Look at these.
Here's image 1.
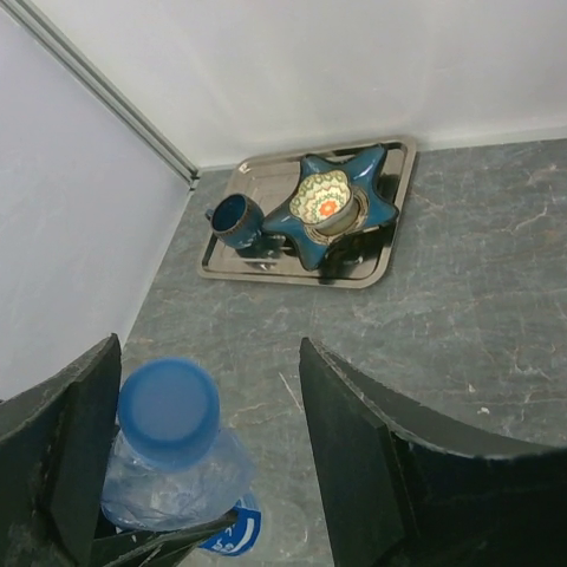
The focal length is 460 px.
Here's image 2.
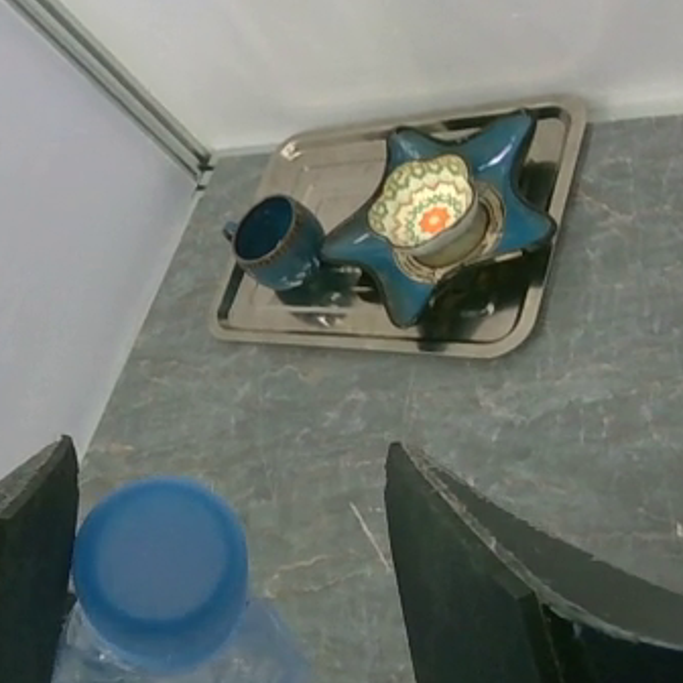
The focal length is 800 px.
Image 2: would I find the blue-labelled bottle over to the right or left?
Left

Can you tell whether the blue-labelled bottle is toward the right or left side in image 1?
Left

